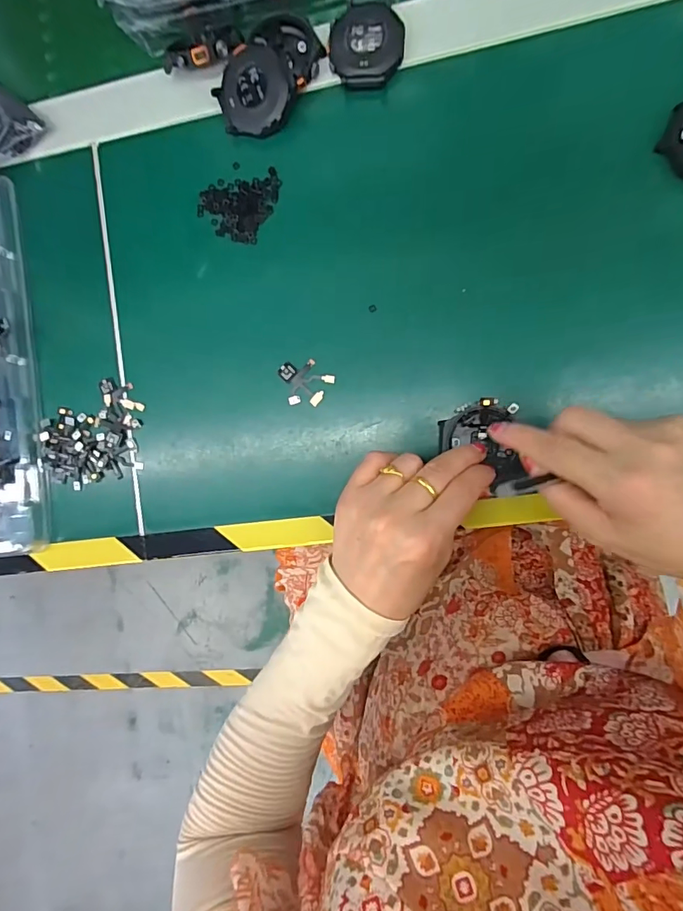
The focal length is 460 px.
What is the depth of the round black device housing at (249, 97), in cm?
29.9
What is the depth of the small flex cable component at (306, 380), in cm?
30.5
